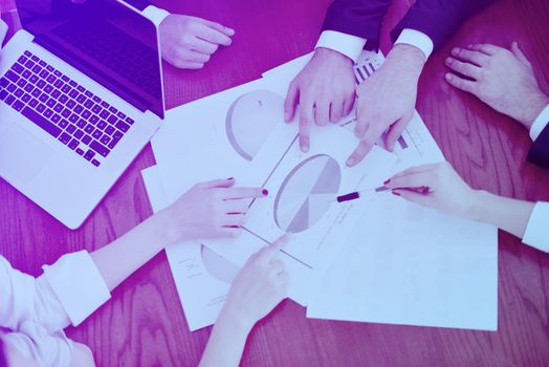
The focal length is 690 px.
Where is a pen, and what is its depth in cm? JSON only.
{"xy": [377, 190], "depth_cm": 98.1}
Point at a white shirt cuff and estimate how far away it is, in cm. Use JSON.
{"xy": [78, 285], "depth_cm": 97.6}
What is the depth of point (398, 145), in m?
1.004
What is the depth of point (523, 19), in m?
1.046
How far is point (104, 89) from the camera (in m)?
1.055
